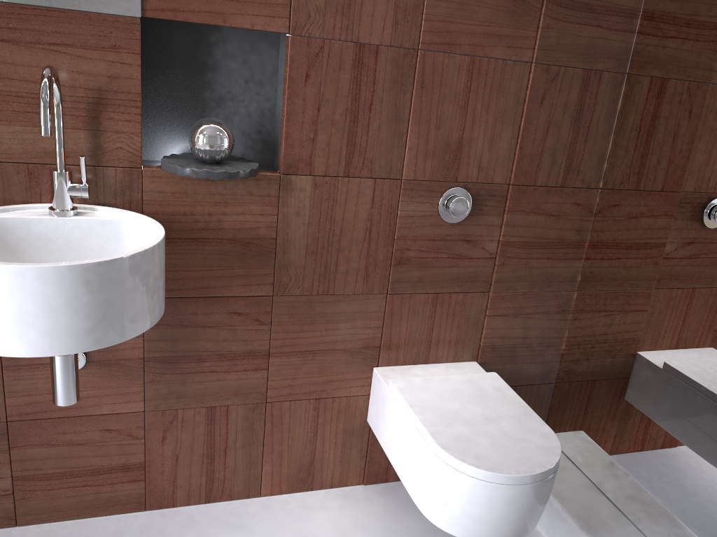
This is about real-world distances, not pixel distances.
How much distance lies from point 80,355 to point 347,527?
2.80 ft

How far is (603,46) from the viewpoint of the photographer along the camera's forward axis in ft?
5.36

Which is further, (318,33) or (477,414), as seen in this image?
(477,414)

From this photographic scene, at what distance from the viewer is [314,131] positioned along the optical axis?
149 centimetres

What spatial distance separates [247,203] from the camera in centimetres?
150

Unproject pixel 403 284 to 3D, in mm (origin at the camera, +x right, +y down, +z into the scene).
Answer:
(124, 45, 1704)

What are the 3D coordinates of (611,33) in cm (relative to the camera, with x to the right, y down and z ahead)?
(66, -62, 162)

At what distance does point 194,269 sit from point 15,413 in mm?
556

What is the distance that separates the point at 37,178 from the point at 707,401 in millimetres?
1592

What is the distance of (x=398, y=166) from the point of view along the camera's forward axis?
5.20ft

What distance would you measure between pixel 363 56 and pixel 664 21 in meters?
0.77

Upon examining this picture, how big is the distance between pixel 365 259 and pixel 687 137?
2.76 ft

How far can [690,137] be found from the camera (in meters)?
1.49

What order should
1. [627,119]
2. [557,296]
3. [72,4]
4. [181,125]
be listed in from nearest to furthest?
1. [72,4]
2. [181,125]
3. [627,119]
4. [557,296]

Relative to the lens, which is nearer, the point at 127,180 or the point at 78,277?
the point at 78,277

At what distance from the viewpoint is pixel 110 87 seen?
133 cm

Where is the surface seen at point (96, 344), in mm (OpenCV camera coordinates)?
(-465, 135, 1102)

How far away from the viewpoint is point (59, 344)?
41.9 inches

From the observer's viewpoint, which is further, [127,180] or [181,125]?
[181,125]

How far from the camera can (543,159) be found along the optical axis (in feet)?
5.56

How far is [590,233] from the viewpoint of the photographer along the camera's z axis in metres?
1.83

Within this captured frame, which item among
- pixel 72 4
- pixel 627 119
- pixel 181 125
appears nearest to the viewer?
pixel 72 4

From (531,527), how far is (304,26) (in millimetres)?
1254
